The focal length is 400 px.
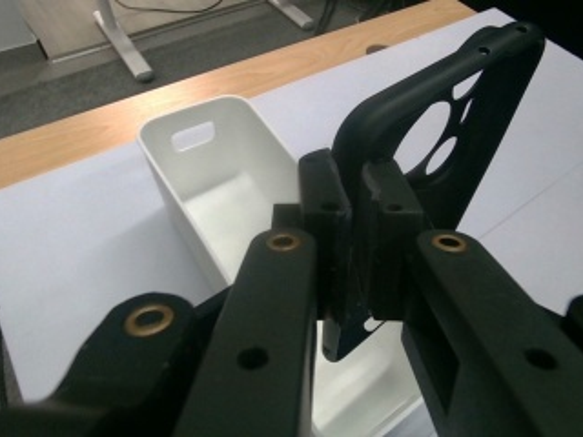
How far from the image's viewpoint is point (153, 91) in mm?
521

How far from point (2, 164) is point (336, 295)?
478 millimetres

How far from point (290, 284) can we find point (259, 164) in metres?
0.31

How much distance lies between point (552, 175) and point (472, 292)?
470 mm

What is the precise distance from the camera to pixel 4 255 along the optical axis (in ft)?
1.15

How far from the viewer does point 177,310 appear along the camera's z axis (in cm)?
6.7

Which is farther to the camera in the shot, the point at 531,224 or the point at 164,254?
the point at 531,224

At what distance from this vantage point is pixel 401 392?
0.29m

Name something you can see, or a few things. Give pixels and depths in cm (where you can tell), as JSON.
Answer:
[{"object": "bin", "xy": [225, 182], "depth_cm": 40.6}, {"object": "case", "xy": [441, 137]}]

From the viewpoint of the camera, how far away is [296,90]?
504 millimetres

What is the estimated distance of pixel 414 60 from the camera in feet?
1.83

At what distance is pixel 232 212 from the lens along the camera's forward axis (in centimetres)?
38.6

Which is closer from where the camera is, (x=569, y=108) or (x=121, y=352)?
(x=121, y=352)

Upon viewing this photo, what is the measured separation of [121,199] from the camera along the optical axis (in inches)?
15.44

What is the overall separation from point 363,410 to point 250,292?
0.26m

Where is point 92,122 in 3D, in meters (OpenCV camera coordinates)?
(-0.237, -0.114, 0.482)

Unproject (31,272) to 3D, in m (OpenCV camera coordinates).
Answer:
(-0.217, 0.045, 0.342)

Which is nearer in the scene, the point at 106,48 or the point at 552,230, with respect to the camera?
the point at 552,230
